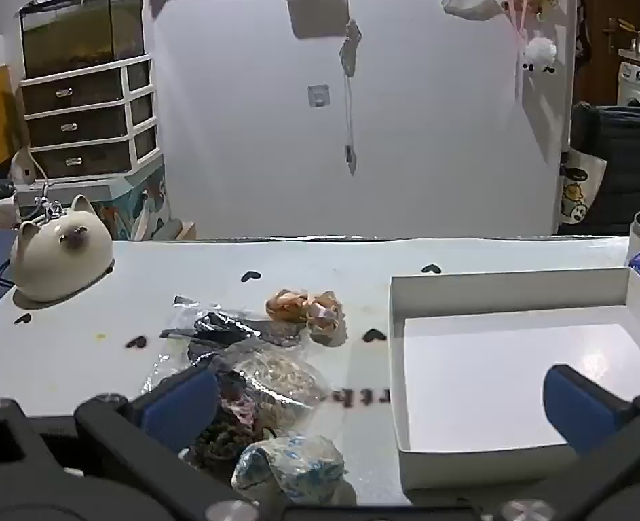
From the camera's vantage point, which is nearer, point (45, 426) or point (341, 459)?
point (45, 426)

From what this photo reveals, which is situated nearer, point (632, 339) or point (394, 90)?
point (632, 339)

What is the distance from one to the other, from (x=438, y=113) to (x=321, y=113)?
0.314 m

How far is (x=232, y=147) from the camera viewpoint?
1.405m

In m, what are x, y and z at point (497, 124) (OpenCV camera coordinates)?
(0.472, -0.367, 1.266)

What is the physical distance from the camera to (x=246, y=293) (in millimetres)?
689

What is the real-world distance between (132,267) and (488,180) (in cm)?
98.3

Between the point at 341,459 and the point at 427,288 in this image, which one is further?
the point at 427,288

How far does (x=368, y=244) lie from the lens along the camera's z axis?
0.794 meters

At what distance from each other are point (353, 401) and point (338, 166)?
3.225 feet

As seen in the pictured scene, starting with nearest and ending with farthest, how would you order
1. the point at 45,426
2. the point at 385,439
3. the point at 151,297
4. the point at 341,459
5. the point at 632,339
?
the point at 45,426 → the point at 341,459 → the point at 385,439 → the point at 632,339 → the point at 151,297

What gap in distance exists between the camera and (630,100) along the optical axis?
2.611 m

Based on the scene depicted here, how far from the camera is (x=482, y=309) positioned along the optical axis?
0.600m

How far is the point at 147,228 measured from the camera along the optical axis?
1348mm

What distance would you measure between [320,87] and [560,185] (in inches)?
29.75

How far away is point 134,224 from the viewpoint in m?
1.281

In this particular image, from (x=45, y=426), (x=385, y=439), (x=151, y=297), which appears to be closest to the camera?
(x=45, y=426)

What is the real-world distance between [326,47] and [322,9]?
102mm

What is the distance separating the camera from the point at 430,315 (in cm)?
60.4

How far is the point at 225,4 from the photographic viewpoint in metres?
1.212

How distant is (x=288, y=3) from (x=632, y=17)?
2.859m

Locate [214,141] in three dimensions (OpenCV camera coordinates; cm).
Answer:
(-30.9, -33.7, 140.5)

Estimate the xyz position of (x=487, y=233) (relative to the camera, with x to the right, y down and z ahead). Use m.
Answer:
(0.485, -0.078, 1.410)
